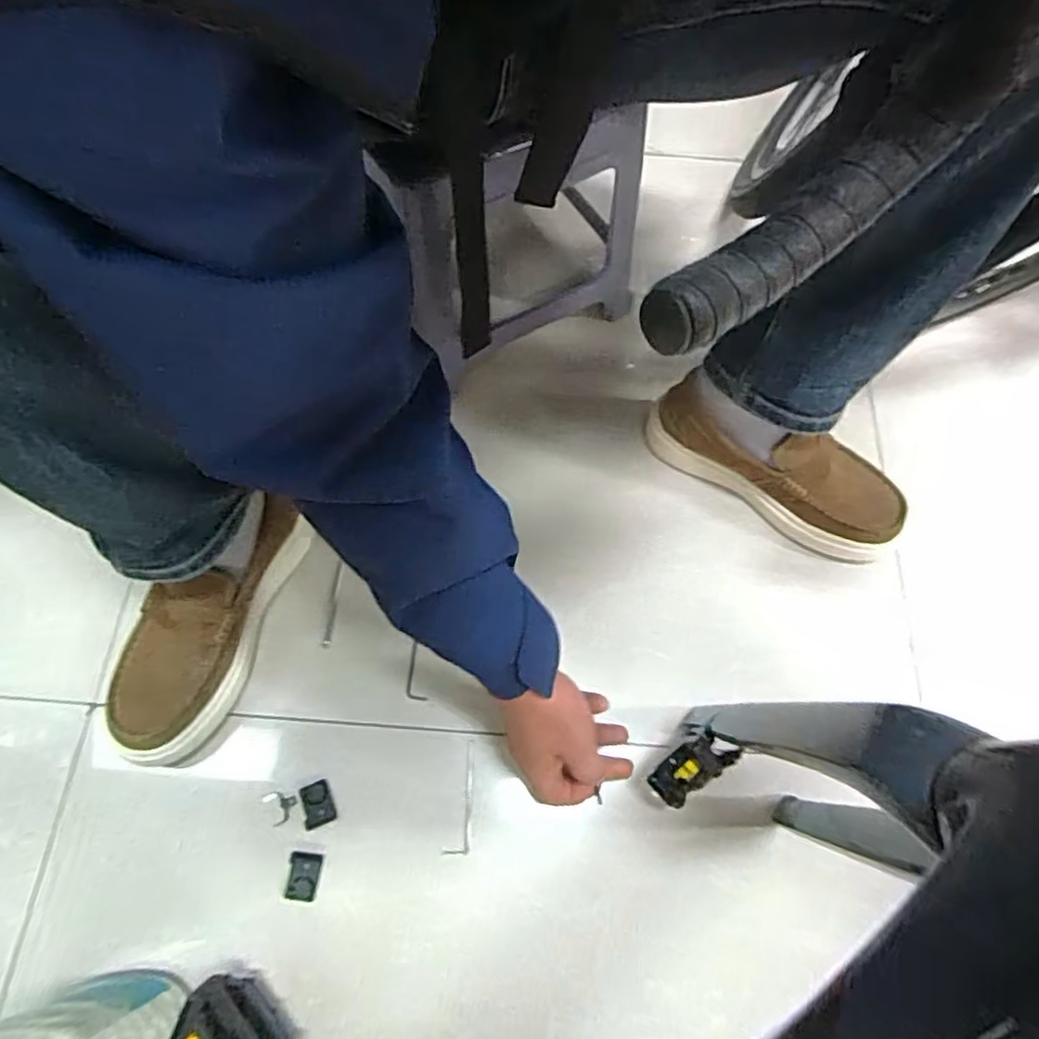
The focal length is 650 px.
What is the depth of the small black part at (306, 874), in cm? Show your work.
Edges: (307, 852), (299, 902)
Physical size ≈ 4.3 cm
Apparent size = √((307 − 299)² + (902 − 852)²) = 51 px
Distance = focal length × physical size ÷ apparent size = 650 × 4.3 ÷ 51 = 54.8 cm
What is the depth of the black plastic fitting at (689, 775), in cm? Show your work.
Edges: (665, 804), (737, 747)
Physical size ≈ 7.3 cm
Apparent size = √((737 − 665)² + (804 − 747)²) = 92 px
Distance = focal length × physical size ÷ apparent size = 650 × 7.3 ÷ 92 = 51.6 cm
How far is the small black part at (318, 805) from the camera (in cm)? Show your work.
Edges: (309, 784), (323, 826)
Physical size ≈ 3.9 cm
Apparent size = √((323 − 309)² + (826 − 784)²) = 44 px
Distance = focal length × physical size ÷ apparent size = 650 × 3.9 ÷ 44 = 57.6 cm
